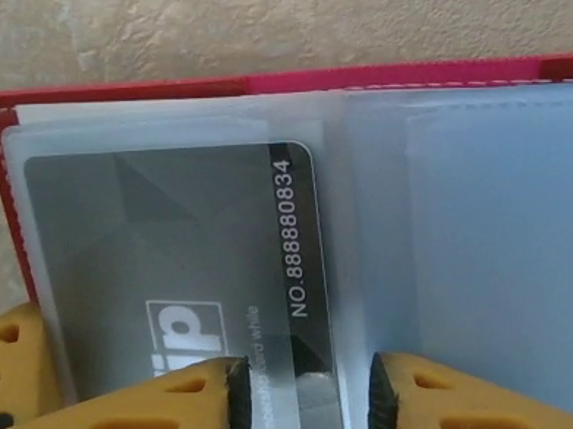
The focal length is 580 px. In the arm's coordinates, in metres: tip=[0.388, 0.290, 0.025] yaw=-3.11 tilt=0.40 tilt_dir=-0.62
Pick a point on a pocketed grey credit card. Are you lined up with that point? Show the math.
Pocketed grey credit card: at (150, 252)
Where the gripper would land: (318, 369)
Error right in the image: about -0.029 m
Error up in the image: about 0.018 m
Image right, in the arm's axes = (cos(yaw), sin(yaw)) = (cos(-3.11), sin(-3.11)) = (-1.000, -0.032)
Image up, in the arm's axes = (-sin(yaw), cos(yaw)) = (0.032, -1.000)
Move = error right * image right + error up * image up = -0.029 * (-1.000, -0.032) + 0.018 * (0.032, -1.000) = (0.030, -0.017) m
New position = tip + move = (0.388, 0.290) + (0.030, -0.017) = (0.418, 0.273) m
Distance to move = sqrt(0.030^2 + (-0.017)^2) = 0.034 m
Lined up (within 0.02 m)? 0.034 >= 0.02, so no
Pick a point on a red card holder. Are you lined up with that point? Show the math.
Red card holder: at (134, 90)
Where the gripper would land: (318, 369)
Error right in the image: about -0.036 m
Error up in the image: about 0.045 m
Image right, in the arm's axes = (cos(yaw), sin(yaw)) = (cos(-3.11), sin(-3.11)) = (-1.000, -0.032)
Image up, in the arm's axes = (-sin(yaw), cos(yaw)) = (0.032, -1.000)
Move = error right * image right + error up * image up = -0.036 * (-1.000, -0.032) + 0.045 * (0.032, -1.000) = (0.037, -0.044) m
New position = tip + move = (0.388, 0.290) + (0.037, -0.044) = (0.425, 0.246) m
Distance to move = sqrt(0.037^2 + (-0.044)^2) = 0.057 m
Lined up (within 0.02 m)? 0.057 >= 0.02, so no
